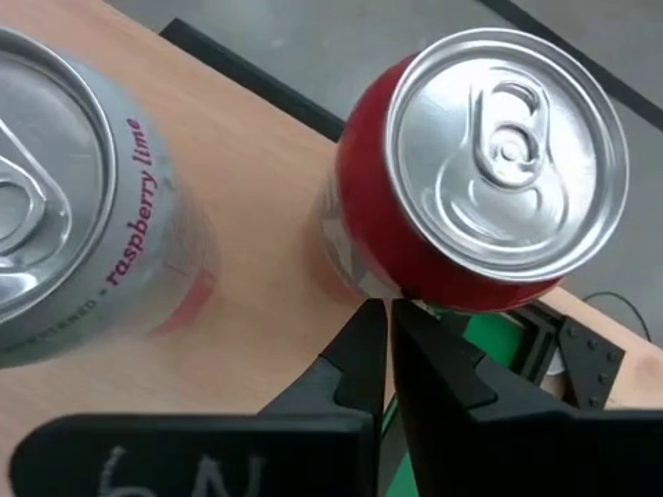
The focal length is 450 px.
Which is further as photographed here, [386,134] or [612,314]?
[612,314]

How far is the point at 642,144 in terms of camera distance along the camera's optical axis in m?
1.396

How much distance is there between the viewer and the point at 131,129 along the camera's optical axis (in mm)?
84

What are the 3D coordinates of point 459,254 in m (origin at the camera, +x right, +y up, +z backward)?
(0.023, -0.001, -0.080)

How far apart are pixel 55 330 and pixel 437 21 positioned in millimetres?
1496

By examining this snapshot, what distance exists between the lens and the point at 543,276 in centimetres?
8.3

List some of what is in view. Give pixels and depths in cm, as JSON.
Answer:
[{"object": "red can", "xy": [495, 164], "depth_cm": 8.2}, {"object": "pink-and-white can", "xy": [10, 207], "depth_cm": 7.4}]

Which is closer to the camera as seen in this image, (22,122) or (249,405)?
(22,122)

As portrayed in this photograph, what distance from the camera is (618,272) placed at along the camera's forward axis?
1.325 metres

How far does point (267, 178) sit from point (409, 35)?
130.2cm

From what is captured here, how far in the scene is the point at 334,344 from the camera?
0.262ft

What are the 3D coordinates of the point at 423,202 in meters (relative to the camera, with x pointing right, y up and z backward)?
(0.017, 0.008, -0.080)

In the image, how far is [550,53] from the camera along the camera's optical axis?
3.63 inches

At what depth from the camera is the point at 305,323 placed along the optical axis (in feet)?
0.646

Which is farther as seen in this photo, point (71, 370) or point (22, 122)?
point (71, 370)

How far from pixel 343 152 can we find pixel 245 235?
0.112m

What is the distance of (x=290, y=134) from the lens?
0.686ft

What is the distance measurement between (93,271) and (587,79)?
0.344 feet
